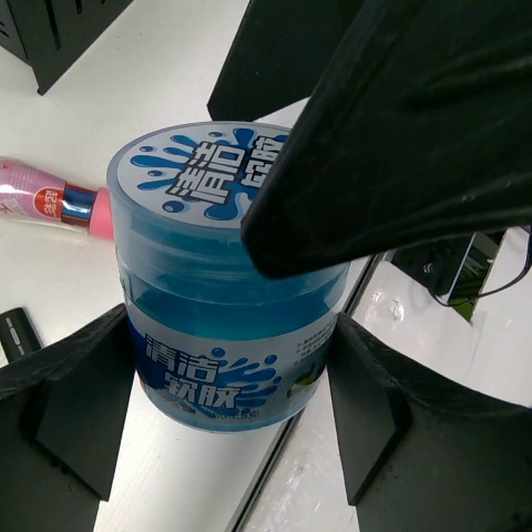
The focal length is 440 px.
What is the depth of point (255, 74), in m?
0.14
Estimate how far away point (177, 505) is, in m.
0.36
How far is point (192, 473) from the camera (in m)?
0.37
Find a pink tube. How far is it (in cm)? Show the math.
Pixel: (39, 200)
Endpoints: (36, 222), (49, 173)
Span in pixels = √((49 − 36)² + (222 − 173)²) = 51 px
Real span ≈ 4.1 cm
Depth = focal length × real span / span in pixels = 440 × 4.1 / 51 = 35.4 cm
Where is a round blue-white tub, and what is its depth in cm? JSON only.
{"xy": [227, 277], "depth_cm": 9.1}
